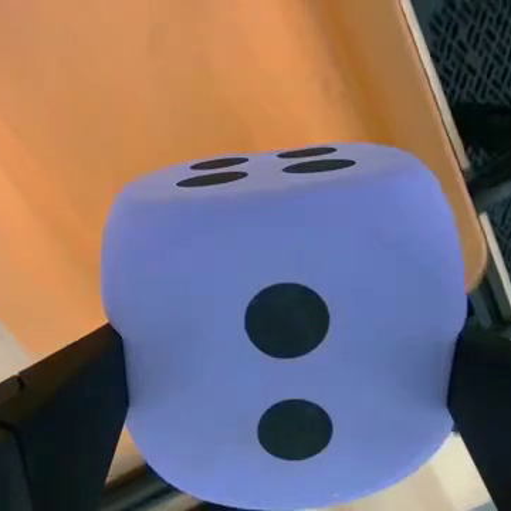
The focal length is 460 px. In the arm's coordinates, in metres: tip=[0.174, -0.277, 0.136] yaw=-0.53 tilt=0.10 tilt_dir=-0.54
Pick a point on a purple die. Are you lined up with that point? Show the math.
Purple die: pixel (280, 320)
Spot straight below the gripper: (283, 336)
Error right in the image ≈ -0.005 m
Error up in the image ≈ 0.012 m
Image right, in the arm's axes = (cos(yaw), sin(yaw)) = (cos(-0.53), sin(-0.53)) = (0.863, -0.506)
Image up, in the arm's axes = (-sin(yaw), cos(yaw)) = (0.506, 0.863)
Move = error right × image right + error up × image up = -0.005 × (0.863, -0.506) + 0.012 × (0.506, 0.863) = (0.002, 0.013) m
Target = tip + move = (0.174, -0.277) + (0.002, 0.013) = (0.176, -0.264) m
Distance to move = √(0.002² + 0.013²) = 0.013 m
Lined up (within 0.02 m)? 0.013 < 0.02, so yes
